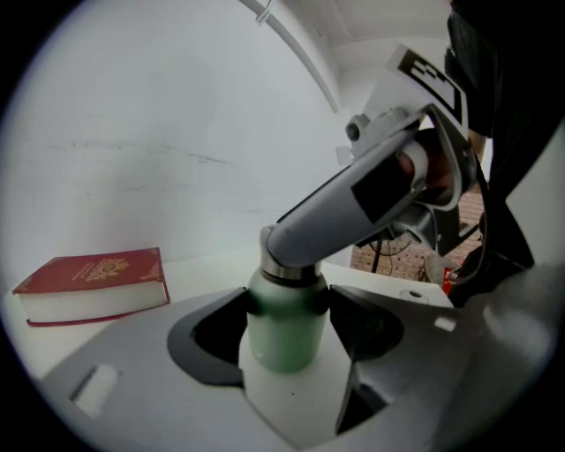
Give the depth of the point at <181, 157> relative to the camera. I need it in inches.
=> That's 10.7in.
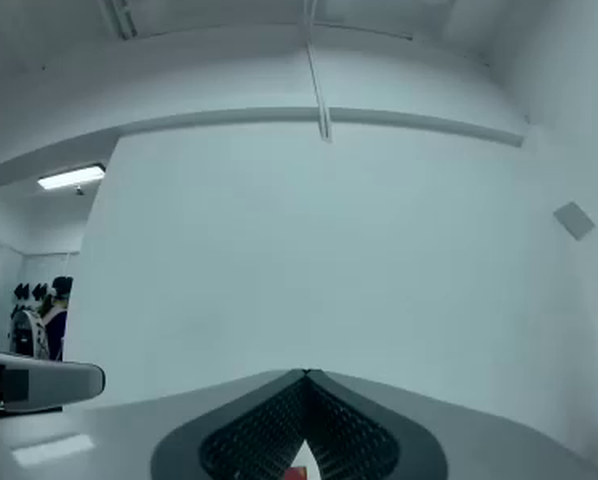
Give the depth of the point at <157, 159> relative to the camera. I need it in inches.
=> That's 38.1in.
